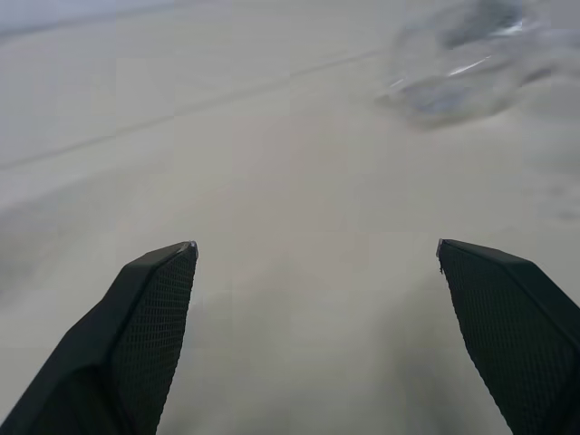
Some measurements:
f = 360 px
which farther pixel (524, 323) or pixel (390, 363): pixel (390, 363)
which farther pixel (515, 321) or pixel (438, 118): pixel (438, 118)
pixel (545, 280) distance from lens (centimetres): 6.8
sensor-to-pixel (145, 324) distance (centimetres): 6.8
straight-line distance pixel (545, 280) to pixel (438, 118) (centimetres): 19.9
